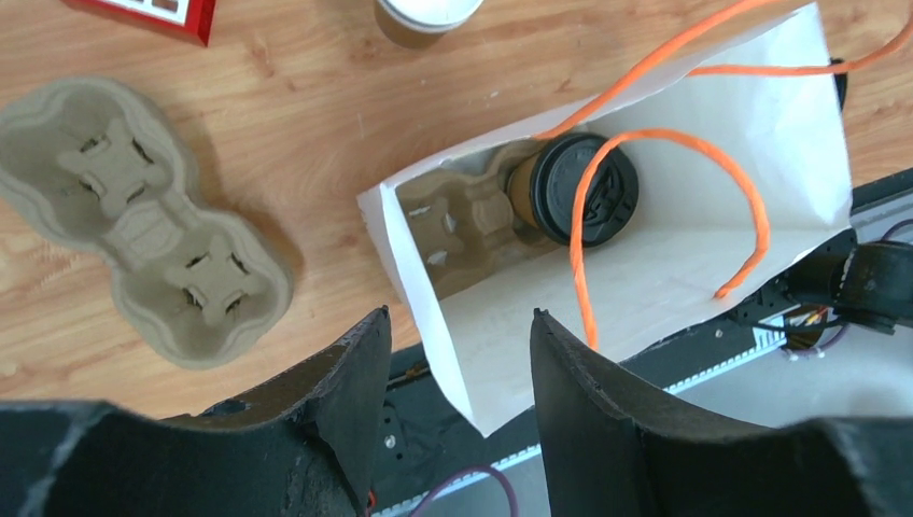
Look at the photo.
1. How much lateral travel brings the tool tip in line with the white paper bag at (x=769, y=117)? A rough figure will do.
For the white paper bag at (x=769, y=117): 16 centimeters right.
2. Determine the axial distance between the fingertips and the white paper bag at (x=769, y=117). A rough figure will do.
13 centimeters forward.
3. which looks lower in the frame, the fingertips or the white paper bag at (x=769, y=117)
The fingertips are lower in the frame.
